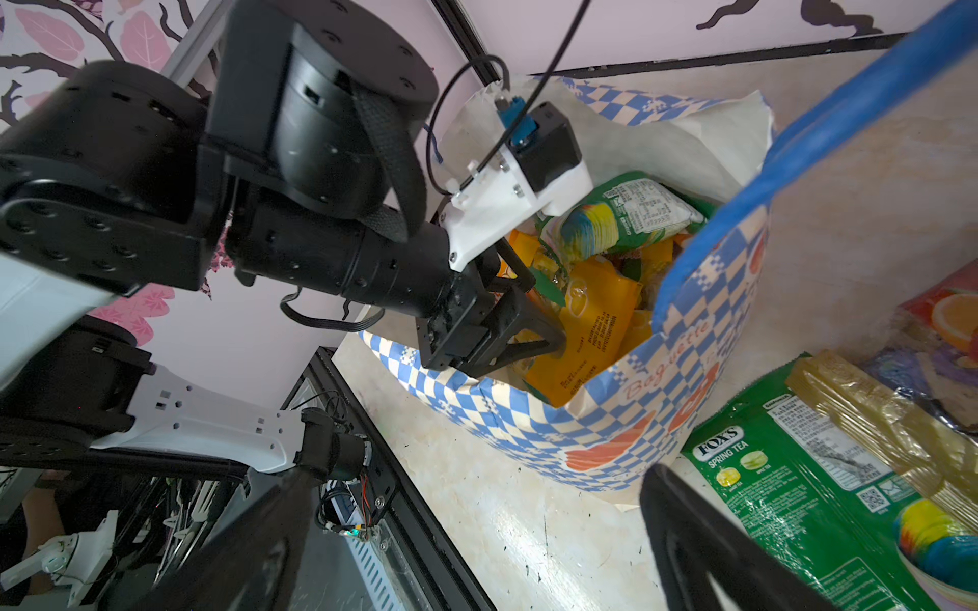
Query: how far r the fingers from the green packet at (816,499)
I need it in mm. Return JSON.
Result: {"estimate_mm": 302}
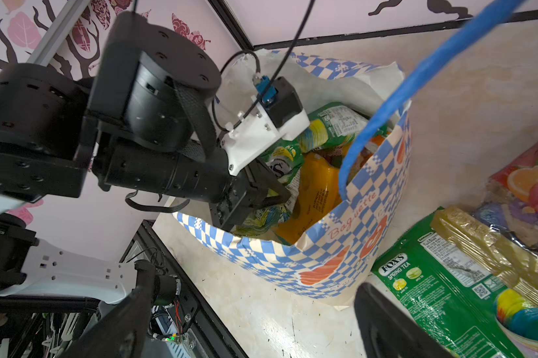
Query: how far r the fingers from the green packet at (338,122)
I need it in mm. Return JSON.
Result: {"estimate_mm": 288}
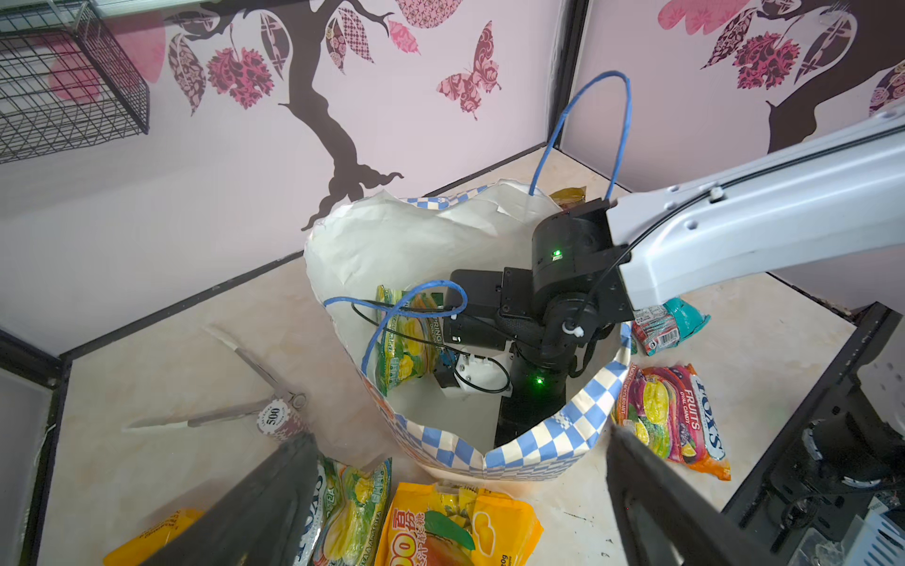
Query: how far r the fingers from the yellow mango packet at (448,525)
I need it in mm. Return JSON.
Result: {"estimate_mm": 287}
